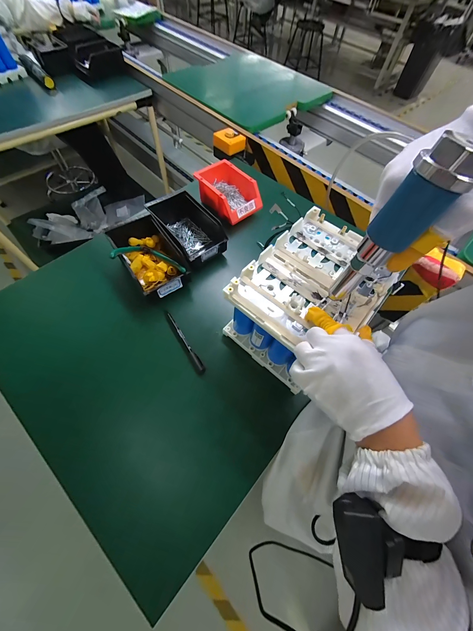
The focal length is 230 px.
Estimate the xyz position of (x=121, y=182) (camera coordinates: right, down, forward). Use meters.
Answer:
(-0.833, -0.965, 1.681)

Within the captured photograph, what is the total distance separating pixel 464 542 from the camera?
20.7 centimetres

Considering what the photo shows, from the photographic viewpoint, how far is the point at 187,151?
187.6 cm

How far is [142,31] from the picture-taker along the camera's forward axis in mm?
1681

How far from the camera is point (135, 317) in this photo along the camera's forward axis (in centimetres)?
49.1

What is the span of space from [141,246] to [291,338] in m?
0.39

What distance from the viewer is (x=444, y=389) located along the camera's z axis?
26.5cm

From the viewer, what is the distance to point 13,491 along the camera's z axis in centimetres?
104.5

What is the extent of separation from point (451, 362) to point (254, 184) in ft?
1.78

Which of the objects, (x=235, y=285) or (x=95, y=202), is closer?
(x=235, y=285)

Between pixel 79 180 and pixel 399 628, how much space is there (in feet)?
8.99

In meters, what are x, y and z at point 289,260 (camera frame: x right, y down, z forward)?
(0.083, -0.085, 0.358)

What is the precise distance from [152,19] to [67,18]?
0.54 metres

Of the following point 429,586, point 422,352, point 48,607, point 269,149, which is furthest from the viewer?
point 48,607

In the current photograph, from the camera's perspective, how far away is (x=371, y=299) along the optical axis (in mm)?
328

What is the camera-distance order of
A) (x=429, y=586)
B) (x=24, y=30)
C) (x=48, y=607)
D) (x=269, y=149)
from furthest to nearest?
1. (x=24, y=30)
2. (x=48, y=607)
3. (x=269, y=149)
4. (x=429, y=586)

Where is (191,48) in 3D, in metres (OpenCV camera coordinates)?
(-0.287, -1.709, 1.483)

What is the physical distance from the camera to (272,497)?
1.281 feet

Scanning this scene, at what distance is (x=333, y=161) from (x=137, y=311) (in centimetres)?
119.0

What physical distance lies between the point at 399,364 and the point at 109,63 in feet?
5.34

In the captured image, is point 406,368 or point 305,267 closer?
point 406,368

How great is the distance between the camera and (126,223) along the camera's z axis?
0.49 metres

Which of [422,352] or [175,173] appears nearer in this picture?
[422,352]
